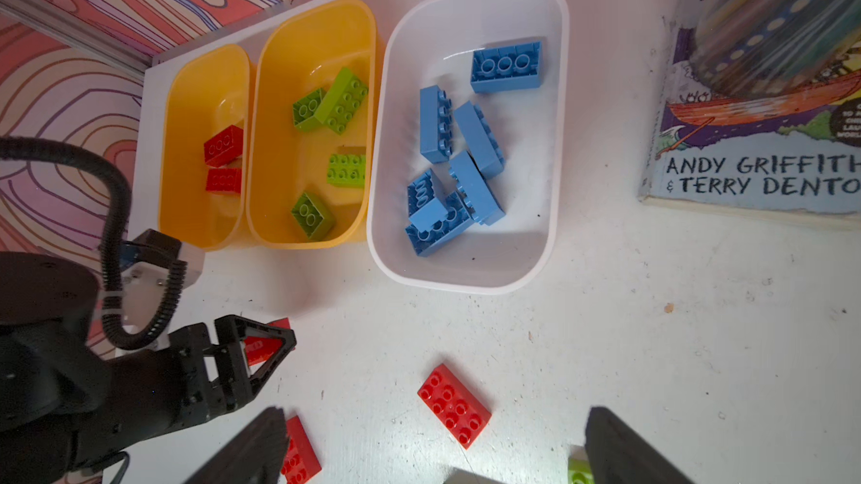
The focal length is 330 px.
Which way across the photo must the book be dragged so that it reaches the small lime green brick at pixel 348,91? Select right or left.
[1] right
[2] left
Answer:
[2]
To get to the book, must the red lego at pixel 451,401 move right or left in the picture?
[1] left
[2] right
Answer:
[2]
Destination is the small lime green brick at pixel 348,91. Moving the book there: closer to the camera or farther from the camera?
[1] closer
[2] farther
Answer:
[2]
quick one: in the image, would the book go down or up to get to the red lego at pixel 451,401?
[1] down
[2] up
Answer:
[1]
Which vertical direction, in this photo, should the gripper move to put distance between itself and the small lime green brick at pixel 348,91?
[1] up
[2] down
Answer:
[2]
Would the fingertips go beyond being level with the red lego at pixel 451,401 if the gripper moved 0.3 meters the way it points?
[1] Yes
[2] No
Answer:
[1]
